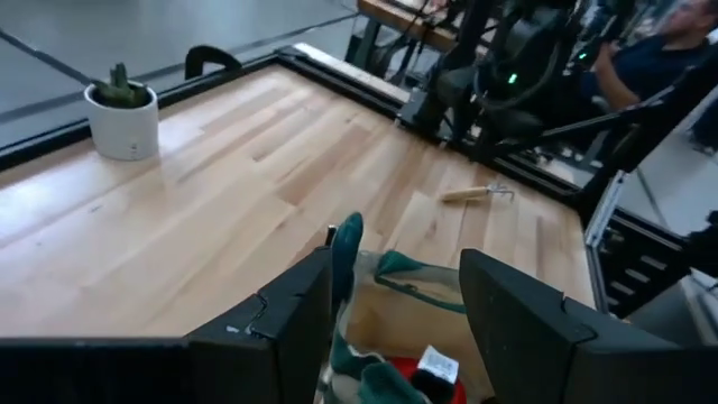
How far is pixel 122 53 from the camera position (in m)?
2.643

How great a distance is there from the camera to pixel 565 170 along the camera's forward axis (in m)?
0.899

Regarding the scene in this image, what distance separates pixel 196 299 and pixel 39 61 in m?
2.850

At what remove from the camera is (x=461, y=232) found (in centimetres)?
60.0

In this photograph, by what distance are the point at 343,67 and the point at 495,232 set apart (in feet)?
1.980

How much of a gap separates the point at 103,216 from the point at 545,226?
2.345ft

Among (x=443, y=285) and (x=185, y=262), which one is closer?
(x=443, y=285)

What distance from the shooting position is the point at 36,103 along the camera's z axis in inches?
79.26

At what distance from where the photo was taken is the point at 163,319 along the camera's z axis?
35.0 cm

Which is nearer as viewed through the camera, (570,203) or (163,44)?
(570,203)

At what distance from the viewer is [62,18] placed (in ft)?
9.012

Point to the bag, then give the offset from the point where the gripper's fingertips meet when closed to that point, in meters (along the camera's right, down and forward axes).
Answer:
(393, 303), offset (0.017, 0.065, 0.202)

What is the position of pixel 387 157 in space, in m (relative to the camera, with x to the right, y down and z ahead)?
(0.051, -0.092, 0.709)

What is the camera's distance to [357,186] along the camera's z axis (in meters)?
0.608

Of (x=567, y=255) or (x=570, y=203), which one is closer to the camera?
(x=567, y=255)

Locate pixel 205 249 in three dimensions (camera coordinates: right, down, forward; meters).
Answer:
(-0.182, 0.052, 0.422)

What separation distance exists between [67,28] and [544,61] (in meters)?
3.464

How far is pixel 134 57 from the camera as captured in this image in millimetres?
2651
